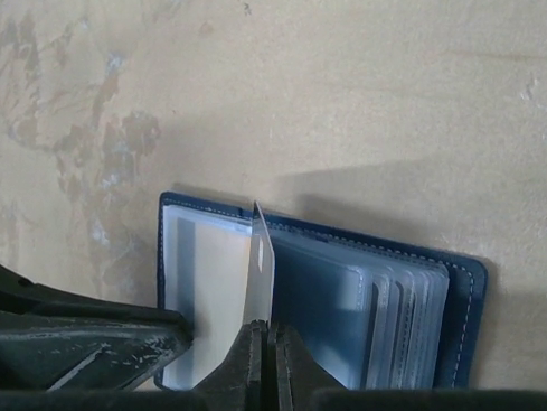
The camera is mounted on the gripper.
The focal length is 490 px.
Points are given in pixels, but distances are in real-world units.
Kindly provide the distance between the spot at (218, 291) and the spot at (159, 111). about 10.4 cm
If you measured from the camera, would the spot at (134, 63) or the spot at (87, 361) be closer? the spot at (87, 361)
What depth would a depth sensor at the camera report for the spot at (47, 305)? about 21.8 cm
I want to know how far the spot at (13, 346) is from the camera. about 20.2 cm
For the spot at (218, 291) and the spot at (498, 45), which is farther from the camera? the spot at (218, 291)
what is distance of the spot at (159, 111) to the camera about 25.7 cm
So how far is the spot at (134, 63) from the spot at (13, 346)? about 15.9 cm
Report the point-to-point distance between the spot at (498, 45) and the spot at (87, 361). about 19.7 cm
